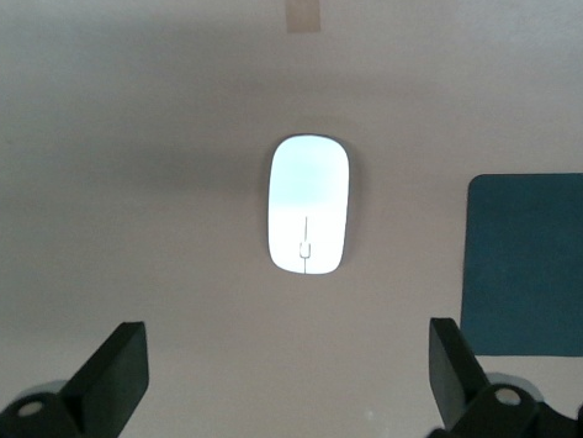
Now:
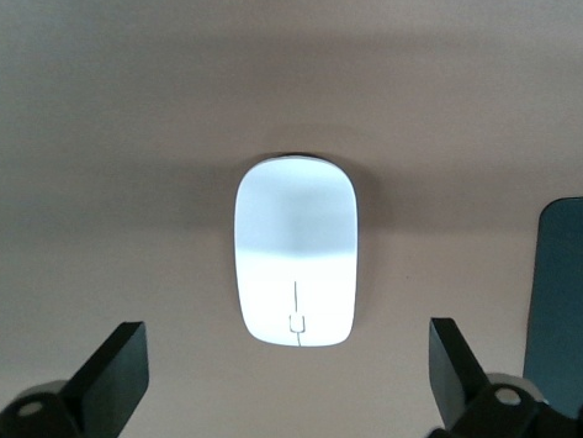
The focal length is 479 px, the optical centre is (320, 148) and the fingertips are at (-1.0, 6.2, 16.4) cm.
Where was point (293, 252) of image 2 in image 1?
[306, 197]
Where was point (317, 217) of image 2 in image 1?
[323, 174]
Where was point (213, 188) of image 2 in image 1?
[255, 156]
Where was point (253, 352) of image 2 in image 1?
[272, 279]
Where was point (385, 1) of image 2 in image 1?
[372, 48]
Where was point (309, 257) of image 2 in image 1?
[318, 201]
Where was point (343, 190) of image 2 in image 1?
[341, 157]
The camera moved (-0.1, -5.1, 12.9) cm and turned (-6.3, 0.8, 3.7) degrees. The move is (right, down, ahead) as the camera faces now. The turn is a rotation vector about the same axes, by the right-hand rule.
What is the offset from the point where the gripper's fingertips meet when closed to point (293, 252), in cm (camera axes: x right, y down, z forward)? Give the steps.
Same point in image 1: (306, 197)
Lens distortion: small
Without the rotation = (306, 197) rotated by (6.3, -0.8, -3.7) degrees = (301, 145)
Disparity in y = 145 - 252 = -107 px
Pixels from centre = 145 - 148 = -3 px
Depth = (focal length * move down - pixels from centre * move ahead) / disparity = (479 * (-5.1) - (-3) * 12.9) / (-107) = (-2442.9 - (-38.7)) / (-107) = -2404.2 / (-107) = 22.5 cm
Right of the camera = (x - centre x) * depth / focal length = (293 - 320) * 22.5 / 479 = -1.3 cm
Down from the camera = (y - centre y) * depth / focal length = (252 - 148) * 22.5 / 479 = 4.9 cm
From the fingertips = (right, down, depth) - fingertips = (-1.3, 4.9, 22.5) - (-1.0, 6.2, 16.4) = (-0.3, -1.3, 6.1) cm
Between the fingers? no
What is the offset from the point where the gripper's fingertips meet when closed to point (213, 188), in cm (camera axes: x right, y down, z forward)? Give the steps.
Same point in image 1: (255, 156)
Lens distortion: small
Without the rotation = (255, 156) rotated by (6.3, -0.8, -3.7) degrees = (247, 108)
Disparity in y = 108 - 188 = -80 px
Pixels from centre = 108 - 148 = -40 px
Depth = (focal length * move down - pixels from centre * move ahead) / disparity = (479 * (-5.1) - (-40) * 12.9) / (-80) = (-2442.9 - (-516)) / (-80) = -1926.9 / (-80) = 24.1 cm
Right of the camera = (x - centre x) * depth / focal length = (213 - 320) * 24.1 / 479 = -5.4 cm
Down from the camera = (y - centre y) * depth / focal length = (188 - 148) * 24.1 / 479 = 2.0 cm
From the fingertips = (right, down, depth) - fingertips = (-5.4, 2.0, 24.1) - (-1.0, 6.2, 16.4) = (-4.4, -4.2, 7.7) cm
Between the fingers? no
